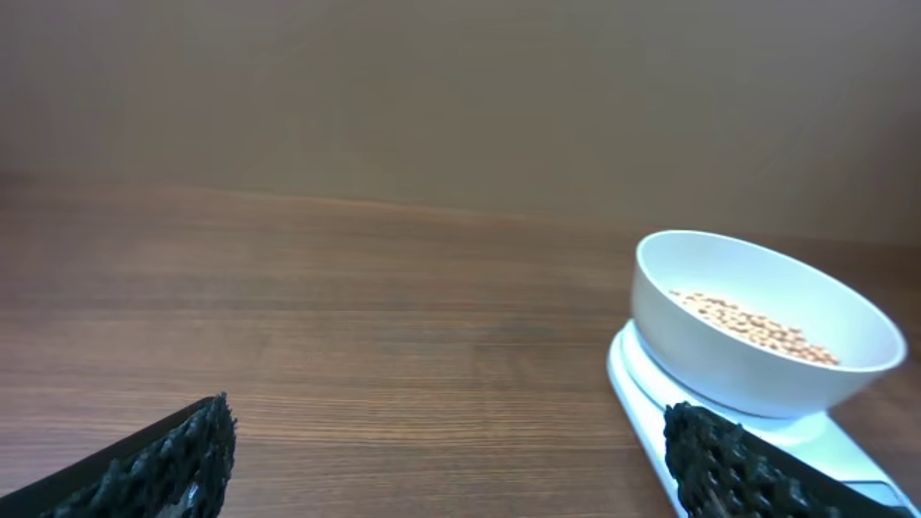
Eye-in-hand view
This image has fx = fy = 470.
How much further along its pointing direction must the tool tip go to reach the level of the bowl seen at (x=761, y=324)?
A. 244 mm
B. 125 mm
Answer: A
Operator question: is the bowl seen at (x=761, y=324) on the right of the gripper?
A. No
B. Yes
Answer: B
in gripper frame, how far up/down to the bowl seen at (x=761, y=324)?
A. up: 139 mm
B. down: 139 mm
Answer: B
